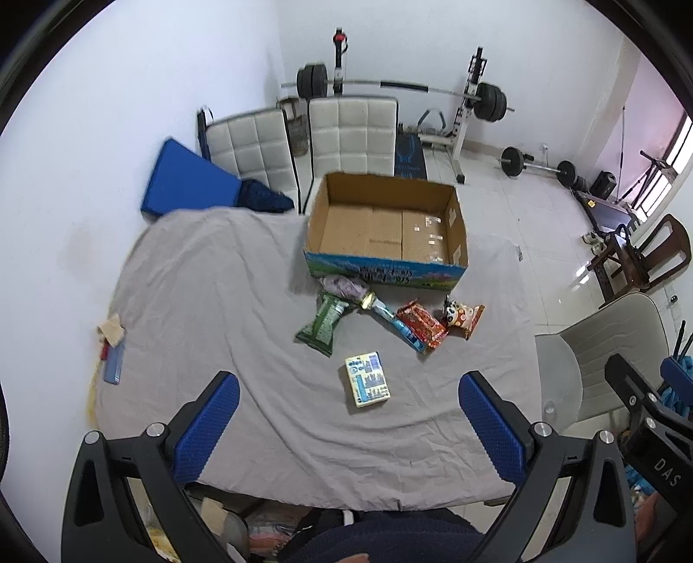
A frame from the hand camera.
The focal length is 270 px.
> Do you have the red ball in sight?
No
> Tell me if the spot at <206, 480> is beyond 61 cm from the camera.
No
> Find a blue mat. Give the pixel, then the depth in cm. Don't guess: give "none" if it isn't shown.
<186, 182>, 74.2 cm
> Locate a blue tube and estimate the distance from the camera (cm). Don't guess: give "none" if it isn't shown.
<396, 325>, 51.1 cm
> Tell which is farther away: the spot at <194, 368> or the spot at <201, 181>.
spot at <201, 181>
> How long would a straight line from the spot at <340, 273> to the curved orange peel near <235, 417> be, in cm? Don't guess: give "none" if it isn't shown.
none
> Does the red packet near <422, 323> fall at a range of less than 20 cm from the camera? Don't guess: give "none" if it isn't shown.
No
> Tell which is farther away: the spot at <288, 104> or the purple pouch. Don't guess: give "none" if it isn't shown.
spot at <288, 104>
